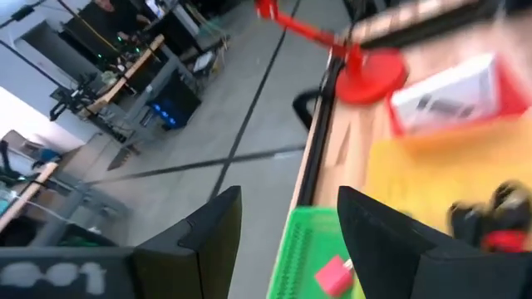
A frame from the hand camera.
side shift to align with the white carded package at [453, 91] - 0.231 metres to the right
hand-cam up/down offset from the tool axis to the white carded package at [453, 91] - 0.011 metres up
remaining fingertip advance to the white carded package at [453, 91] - 0.258 metres
